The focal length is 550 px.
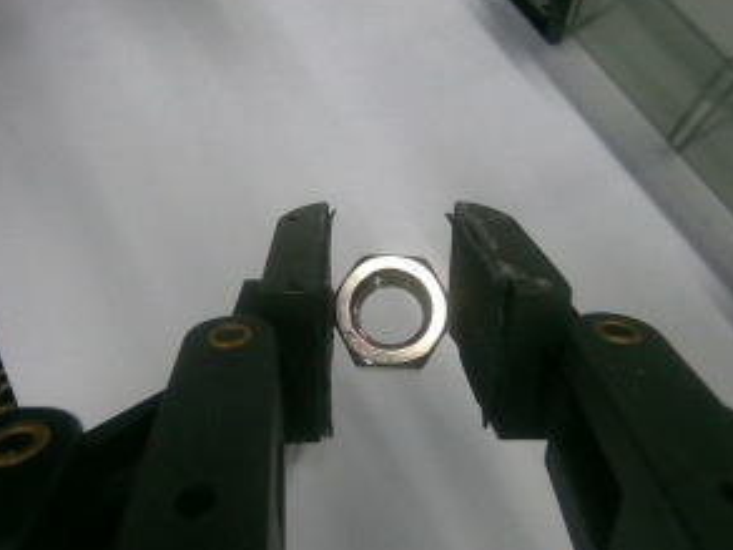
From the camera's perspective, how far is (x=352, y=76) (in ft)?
0.588

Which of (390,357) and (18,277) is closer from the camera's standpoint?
(390,357)

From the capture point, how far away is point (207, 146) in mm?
183

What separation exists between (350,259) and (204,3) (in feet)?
0.371

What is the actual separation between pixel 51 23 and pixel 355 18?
4.77 inches

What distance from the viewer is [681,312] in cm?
14.7

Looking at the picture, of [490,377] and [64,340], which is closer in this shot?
[490,377]

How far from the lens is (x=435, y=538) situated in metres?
0.145

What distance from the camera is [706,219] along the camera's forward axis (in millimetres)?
151

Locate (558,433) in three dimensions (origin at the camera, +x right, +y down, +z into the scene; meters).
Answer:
(0.027, 0.022, 0.077)

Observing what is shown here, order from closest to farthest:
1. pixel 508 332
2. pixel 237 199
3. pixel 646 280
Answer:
pixel 508 332 < pixel 646 280 < pixel 237 199

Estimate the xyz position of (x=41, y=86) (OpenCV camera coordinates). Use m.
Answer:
(-0.123, -0.071, 0.200)

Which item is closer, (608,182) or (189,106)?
(608,182)

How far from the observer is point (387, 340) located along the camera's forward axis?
0.159m

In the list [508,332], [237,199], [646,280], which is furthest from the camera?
[237,199]

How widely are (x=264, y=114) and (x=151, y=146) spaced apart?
4.2 centimetres

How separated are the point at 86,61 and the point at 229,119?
0.217 feet

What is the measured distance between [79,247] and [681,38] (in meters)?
0.185

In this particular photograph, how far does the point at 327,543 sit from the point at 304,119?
0.422ft

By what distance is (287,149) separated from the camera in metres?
0.177

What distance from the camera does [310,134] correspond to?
0.177 metres

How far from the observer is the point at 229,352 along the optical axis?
0.069 m

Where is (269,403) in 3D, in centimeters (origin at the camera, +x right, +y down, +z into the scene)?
(-1.1, 1.4, 6.1)
